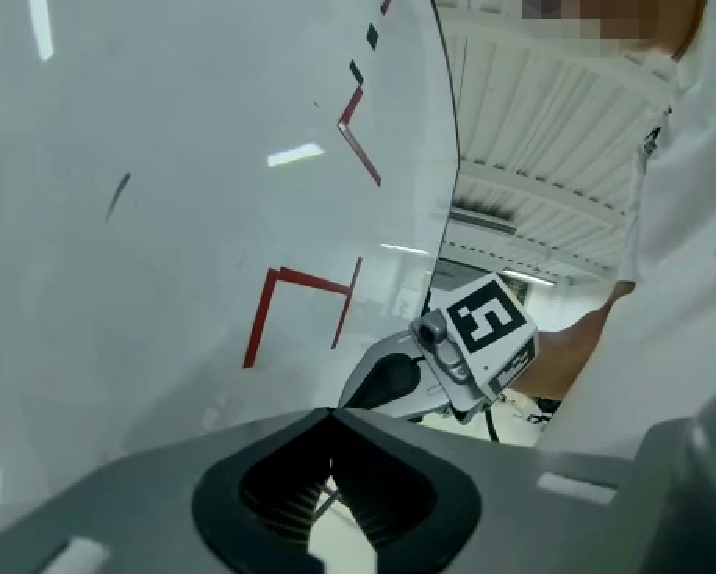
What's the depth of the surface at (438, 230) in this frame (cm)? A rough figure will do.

~79cm

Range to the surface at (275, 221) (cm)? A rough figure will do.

~16cm

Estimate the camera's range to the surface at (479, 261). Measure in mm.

~5442mm

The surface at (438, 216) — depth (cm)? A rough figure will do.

~73cm

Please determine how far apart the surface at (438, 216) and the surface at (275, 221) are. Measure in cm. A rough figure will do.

~67cm

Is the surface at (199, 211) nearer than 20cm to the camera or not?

Yes

